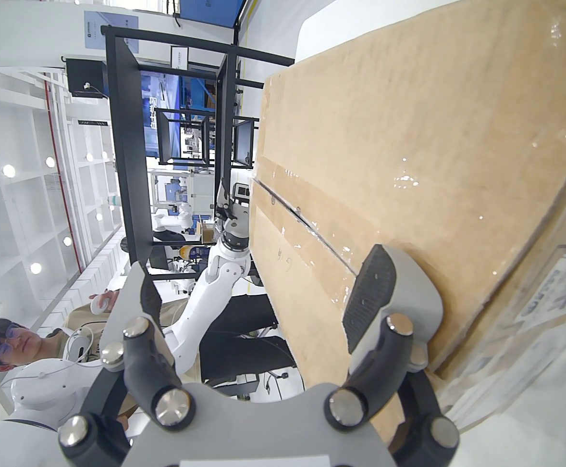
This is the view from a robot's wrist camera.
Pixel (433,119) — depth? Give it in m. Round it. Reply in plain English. The distance from the camera to pixel (433,119) is 0.09 meters.
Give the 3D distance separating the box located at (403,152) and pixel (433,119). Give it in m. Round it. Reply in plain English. Between the box located at (403,152) and pixel (433,119), the distance is 0.02 meters.
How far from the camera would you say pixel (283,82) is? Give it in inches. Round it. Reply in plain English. Pixel (283,82) is at a depth of 9 inches.
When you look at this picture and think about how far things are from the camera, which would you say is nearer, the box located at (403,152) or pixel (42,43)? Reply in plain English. The nearer to the camera, of the box located at (403,152) and pixel (42,43), is the box located at (403,152).
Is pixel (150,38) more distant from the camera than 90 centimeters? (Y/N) N.
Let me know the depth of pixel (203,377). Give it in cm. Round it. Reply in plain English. In camera coordinates, pixel (203,377) has a depth of 81 centimeters.
